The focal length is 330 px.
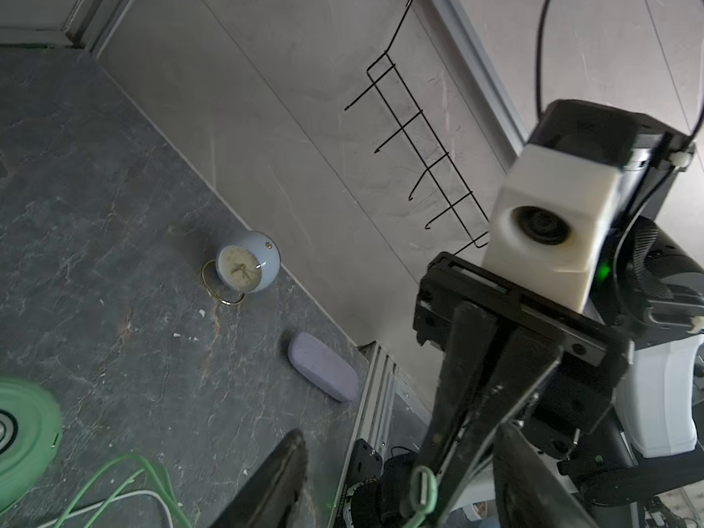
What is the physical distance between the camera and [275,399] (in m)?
0.530

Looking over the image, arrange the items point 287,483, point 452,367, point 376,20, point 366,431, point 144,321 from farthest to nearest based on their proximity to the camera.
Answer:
point 366,431 > point 376,20 > point 144,321 > point 452,367 > point 287,483

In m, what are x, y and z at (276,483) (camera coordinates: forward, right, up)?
(0.082, -0.017, -0.048)

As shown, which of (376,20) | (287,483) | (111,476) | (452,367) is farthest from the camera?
(376,20)

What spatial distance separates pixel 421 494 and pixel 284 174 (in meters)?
0.602

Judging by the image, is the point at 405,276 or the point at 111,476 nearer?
the point at 111,476

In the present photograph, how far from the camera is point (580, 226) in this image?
3.73 inches

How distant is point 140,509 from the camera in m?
0.367

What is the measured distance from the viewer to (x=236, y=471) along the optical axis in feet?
1.465

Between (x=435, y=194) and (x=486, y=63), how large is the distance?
20.6 cm

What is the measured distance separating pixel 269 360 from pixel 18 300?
284 millimetres

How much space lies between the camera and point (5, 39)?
0.498 m

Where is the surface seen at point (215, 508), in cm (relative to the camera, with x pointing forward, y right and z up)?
(41.1, -15.1, -25.9)

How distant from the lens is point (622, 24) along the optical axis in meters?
0.397

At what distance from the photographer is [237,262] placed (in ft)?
1.707

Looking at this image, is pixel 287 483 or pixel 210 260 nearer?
pixel 287 483

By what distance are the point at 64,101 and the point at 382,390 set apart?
68.1cm

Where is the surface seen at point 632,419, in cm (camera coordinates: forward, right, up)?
(27.3, 25.8, -13.4)

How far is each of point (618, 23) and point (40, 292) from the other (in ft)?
2.460

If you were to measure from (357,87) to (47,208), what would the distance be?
0.420 meters

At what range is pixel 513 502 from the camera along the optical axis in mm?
77

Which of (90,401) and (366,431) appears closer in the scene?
(90,401)

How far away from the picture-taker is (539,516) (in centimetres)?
6.7
